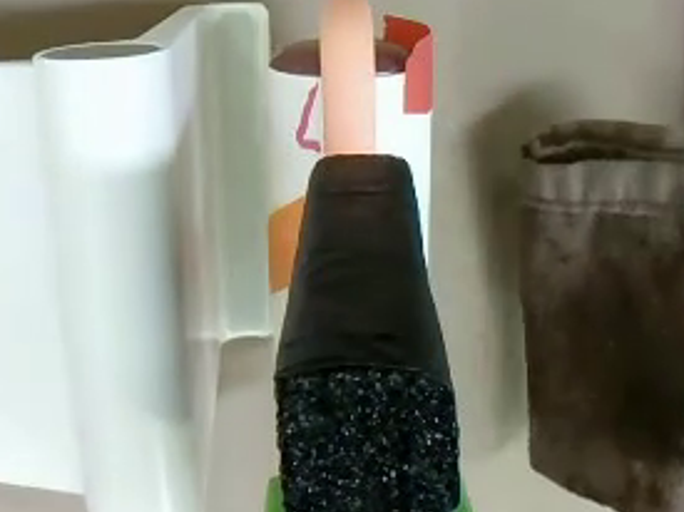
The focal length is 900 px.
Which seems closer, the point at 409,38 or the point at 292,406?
the point at 292,406

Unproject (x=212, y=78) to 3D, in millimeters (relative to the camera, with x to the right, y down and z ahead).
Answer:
(-35, -49, 242)

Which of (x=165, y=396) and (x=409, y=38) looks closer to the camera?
(x=165, y=396)

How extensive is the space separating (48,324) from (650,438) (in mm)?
252

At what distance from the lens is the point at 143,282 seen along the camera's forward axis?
0.545 feet

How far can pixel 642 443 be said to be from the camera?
34.8 cm

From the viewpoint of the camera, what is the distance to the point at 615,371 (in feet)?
1.129

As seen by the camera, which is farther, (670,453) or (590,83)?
(590,83)

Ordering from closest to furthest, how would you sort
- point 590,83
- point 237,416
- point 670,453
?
point 237,416
point 670,453
point 590,83

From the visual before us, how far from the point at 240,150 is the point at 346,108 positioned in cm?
7.9

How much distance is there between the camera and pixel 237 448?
1.029ft

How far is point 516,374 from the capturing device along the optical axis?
41.1cm

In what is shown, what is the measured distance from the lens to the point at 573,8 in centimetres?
37.0

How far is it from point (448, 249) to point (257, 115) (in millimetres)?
125

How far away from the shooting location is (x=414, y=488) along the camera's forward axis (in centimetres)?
10.1

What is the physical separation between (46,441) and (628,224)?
0.715 ft

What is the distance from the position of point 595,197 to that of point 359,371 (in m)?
0.244

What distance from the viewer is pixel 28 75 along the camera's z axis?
6.66 inches

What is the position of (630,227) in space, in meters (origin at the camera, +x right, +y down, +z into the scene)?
(0.105, -0.010, 0.319)

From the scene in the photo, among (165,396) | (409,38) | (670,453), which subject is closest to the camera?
(165,396)

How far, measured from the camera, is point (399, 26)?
8.83 inches

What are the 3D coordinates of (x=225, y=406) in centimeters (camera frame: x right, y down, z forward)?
(-4.0, 5.2, 30.5)

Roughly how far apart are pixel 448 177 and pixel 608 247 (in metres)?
0.067
